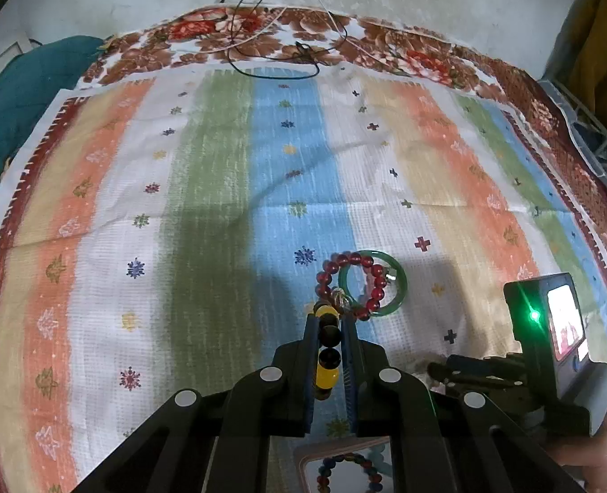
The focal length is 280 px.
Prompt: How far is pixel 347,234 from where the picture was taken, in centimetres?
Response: 31

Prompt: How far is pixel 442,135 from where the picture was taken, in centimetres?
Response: 46

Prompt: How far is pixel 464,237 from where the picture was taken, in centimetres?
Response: 33

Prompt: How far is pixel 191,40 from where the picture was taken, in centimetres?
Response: 54

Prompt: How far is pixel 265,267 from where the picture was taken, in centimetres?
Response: 28

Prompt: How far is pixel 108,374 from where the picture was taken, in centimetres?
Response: 19

